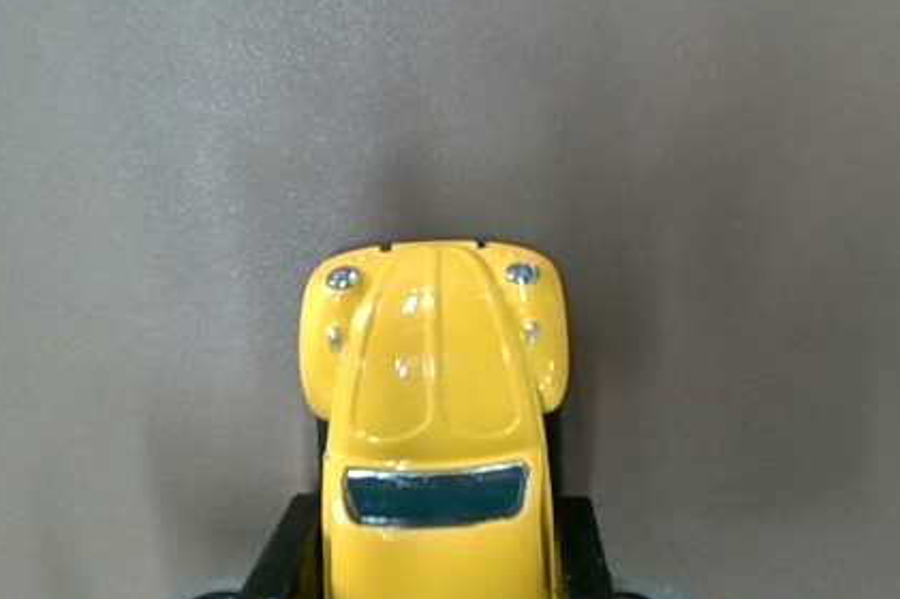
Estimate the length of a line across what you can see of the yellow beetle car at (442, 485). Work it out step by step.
Actual span ≈ 3.6 cm
Endpoints: (321, 485), (550, 485)
Span in the image = 550 − 321 = 229 px
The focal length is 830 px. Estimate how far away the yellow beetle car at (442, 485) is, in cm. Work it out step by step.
Distance from the camera = focal length × actual span ÷ span in the image = 830 × 3.6 ÷ 229 = 13.0 cm
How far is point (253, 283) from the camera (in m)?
0.155
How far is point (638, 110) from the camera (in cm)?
15.6
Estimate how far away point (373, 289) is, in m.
0.137
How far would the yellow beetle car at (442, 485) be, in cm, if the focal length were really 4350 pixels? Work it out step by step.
Distance from the camera = focal length × actual span ÷ span in the image = 4350 × 3.6 ÷ 229 = 68.4 cm
